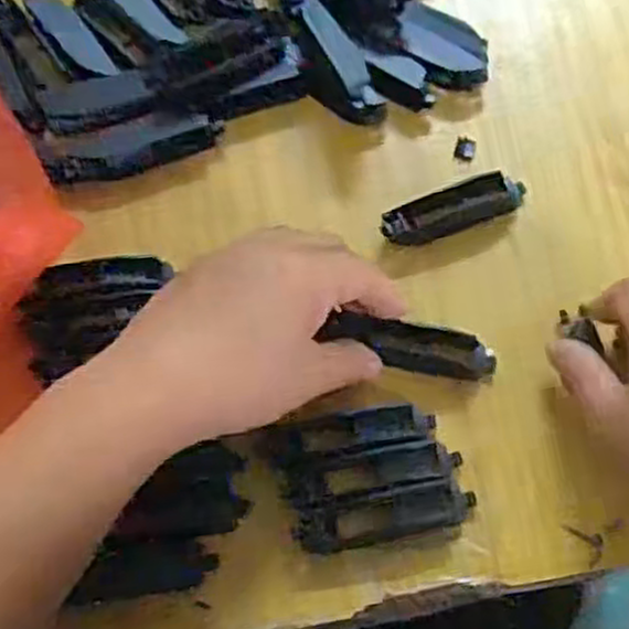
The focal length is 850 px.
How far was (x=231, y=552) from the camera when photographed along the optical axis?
1.162 ft

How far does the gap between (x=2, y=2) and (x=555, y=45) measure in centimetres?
29.9

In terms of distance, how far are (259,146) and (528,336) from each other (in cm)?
16.6

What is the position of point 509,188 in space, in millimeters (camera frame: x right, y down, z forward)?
(96, -63, 415)

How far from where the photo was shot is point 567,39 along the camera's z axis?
46.2 cm

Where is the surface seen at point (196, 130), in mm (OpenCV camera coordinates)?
(-58, -93, 440)

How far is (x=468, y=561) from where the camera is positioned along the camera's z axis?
0.344 meters

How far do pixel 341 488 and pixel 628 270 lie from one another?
0.176 metres

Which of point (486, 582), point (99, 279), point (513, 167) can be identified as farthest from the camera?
point (513, 167)

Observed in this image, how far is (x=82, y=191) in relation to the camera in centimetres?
42.3

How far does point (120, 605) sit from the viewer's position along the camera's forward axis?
33.5 centimetres

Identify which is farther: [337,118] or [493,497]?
[337,118]

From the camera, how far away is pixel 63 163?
42.5cm

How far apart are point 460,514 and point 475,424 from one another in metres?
0.040

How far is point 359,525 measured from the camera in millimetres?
353

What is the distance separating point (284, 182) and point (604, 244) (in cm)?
16.2

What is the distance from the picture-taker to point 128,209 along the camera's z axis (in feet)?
1.401

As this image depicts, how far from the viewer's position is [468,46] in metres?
0.446

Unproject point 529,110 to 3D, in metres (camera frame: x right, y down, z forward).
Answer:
(0.114, -0.108, 0.444)

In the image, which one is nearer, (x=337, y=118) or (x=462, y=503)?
(x=462, y=503)

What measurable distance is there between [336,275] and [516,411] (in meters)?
0.105

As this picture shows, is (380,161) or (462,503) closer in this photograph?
(462,503)

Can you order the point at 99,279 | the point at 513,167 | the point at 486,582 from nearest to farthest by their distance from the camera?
the point at 486,582, the point at 99,279, the point at 513,167
